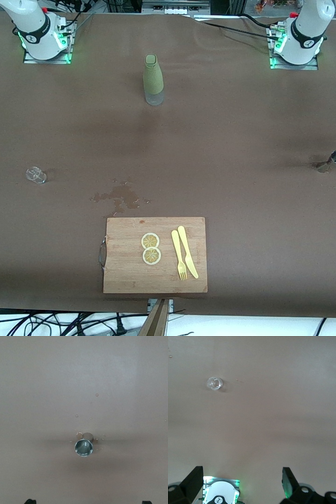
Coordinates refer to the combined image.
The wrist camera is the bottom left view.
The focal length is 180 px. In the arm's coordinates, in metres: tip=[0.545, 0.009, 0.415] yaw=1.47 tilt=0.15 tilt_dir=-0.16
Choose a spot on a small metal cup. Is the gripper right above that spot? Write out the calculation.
Small metal cup: pixel (85, 447)
Spot straight below the gripper: (99, 424)
Gap right in the picture ~ -0.041 m
Gap up in the picture ~ -0.050 m
Picture right, in the arm's axes = (cos(yaw), sin(yaw)) = (cos(1.47), sin(1.47)) = (0.101, 0.995)
Picture up, in the arm's axes = (-sin(yaw), cos(yaw)) = (-0.995, 0.101)
Move = gap right * picture right + gap up * picture up = -0.041 * (0.101, 0.995) + (-0.050) * (-0.995, 0.101) = (0.046, -0.046) m
Target = tip + move = (0.545, 0.009) + (0.046, -0.046) = (0.591, -0.037) m
Length of the move = sqrt(0.046**2 + (-0.046)**2) = 0.065 m
Lined up (within 0.02 m)? 0.065 >= 0.02, so no
